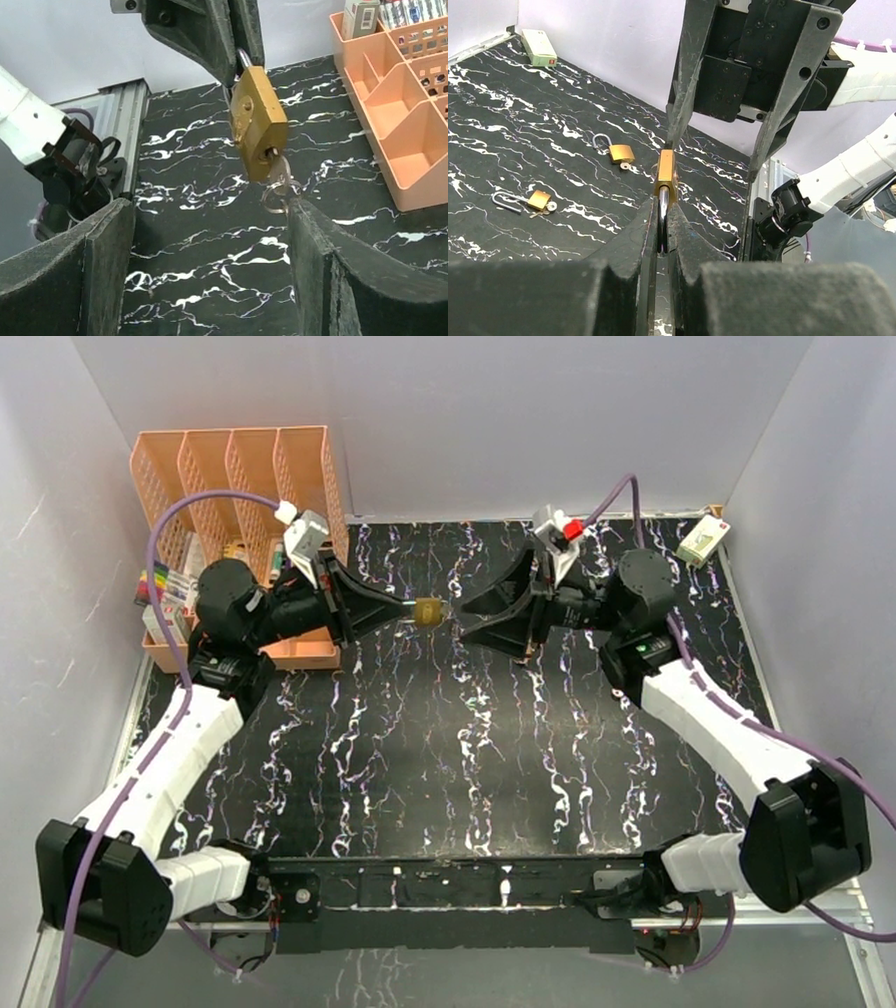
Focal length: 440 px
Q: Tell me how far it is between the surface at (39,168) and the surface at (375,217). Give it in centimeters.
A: 40.4 cm
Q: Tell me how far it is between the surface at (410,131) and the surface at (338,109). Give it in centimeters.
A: 14.6 cm
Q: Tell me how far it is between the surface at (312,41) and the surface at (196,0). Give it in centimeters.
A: 62.1 cm
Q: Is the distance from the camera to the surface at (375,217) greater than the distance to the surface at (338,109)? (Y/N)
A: N
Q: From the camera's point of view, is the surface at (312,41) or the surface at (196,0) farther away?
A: the surface at (312,41)
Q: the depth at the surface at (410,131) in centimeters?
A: 52.4 cm
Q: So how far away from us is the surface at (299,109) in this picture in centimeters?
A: 67.2 cm
